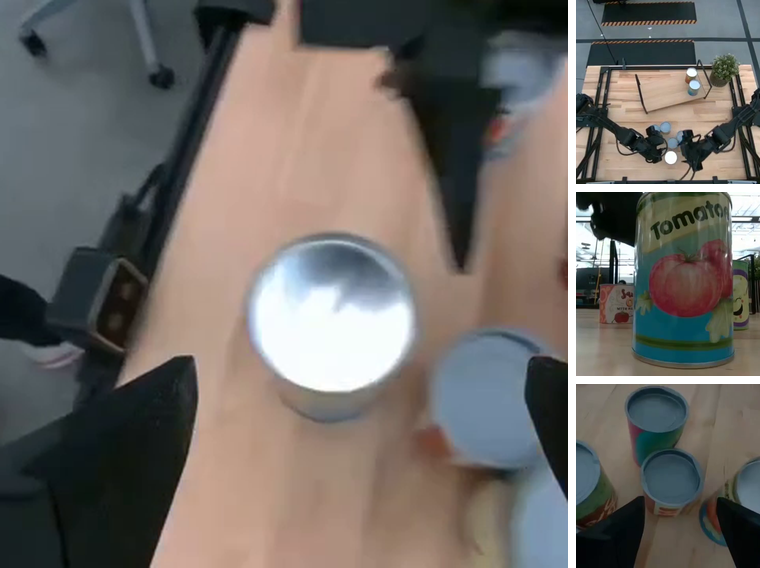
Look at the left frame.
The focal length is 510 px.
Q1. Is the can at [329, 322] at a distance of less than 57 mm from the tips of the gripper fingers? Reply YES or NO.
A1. NO

